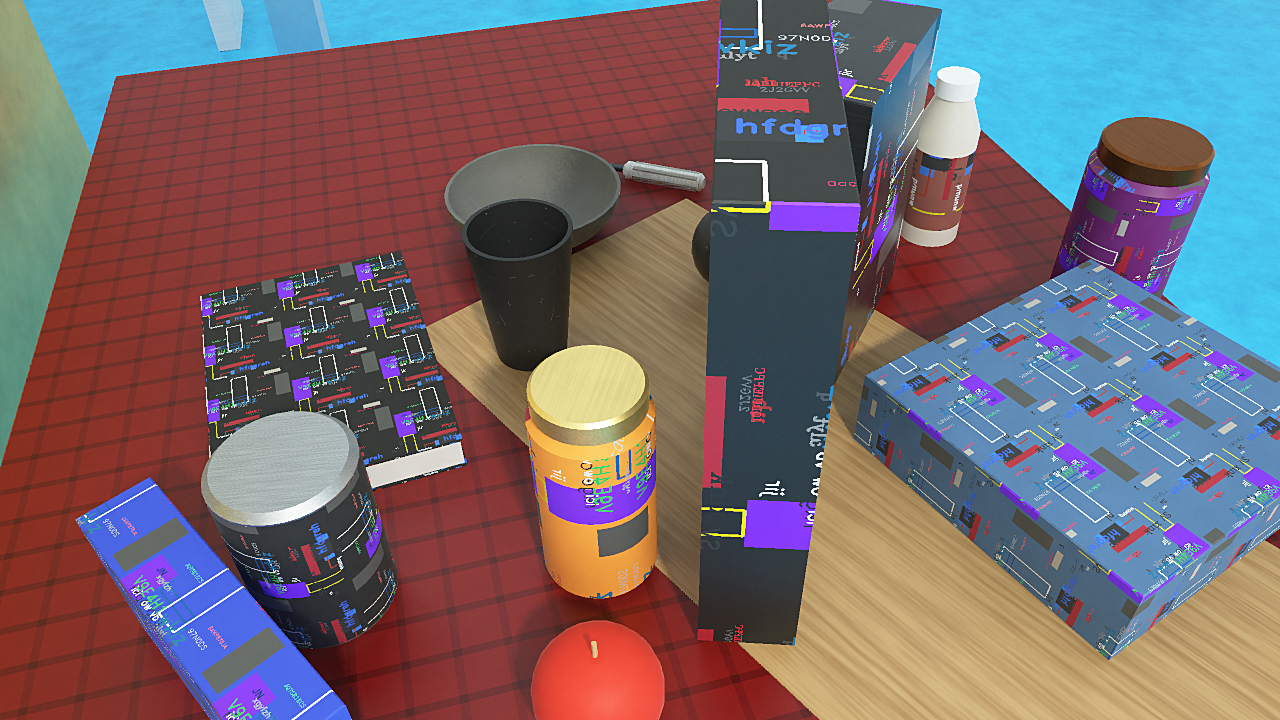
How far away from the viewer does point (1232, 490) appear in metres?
0.51

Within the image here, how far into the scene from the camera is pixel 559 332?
665 mm

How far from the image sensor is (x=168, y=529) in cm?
46.4

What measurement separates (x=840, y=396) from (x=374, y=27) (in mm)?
2685

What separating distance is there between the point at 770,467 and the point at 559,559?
15.0 centimetres

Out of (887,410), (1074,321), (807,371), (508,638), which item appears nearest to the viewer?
(807,371)

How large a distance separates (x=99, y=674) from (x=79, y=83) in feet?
8.87

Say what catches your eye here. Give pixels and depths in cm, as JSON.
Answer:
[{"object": "bowl", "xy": [539, 179], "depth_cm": 83.6}, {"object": "box", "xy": [1088, 447], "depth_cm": 53.7}]

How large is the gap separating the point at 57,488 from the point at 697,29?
792mm

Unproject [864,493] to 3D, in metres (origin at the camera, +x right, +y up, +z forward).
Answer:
(0.135, -0.080, 0.589)

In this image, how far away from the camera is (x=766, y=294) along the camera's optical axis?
0.36 metres

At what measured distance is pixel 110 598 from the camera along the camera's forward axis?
54.5 centimetres

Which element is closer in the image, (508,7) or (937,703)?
(937,703)

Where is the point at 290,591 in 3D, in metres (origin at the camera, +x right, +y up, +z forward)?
(-0.171, -0.113, 0.479)

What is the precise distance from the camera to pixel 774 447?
41.4 cm

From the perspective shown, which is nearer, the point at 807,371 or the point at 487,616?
the point at 807,371

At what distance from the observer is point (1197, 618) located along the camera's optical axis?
52.0 cm

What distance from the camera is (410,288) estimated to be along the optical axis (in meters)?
0.71
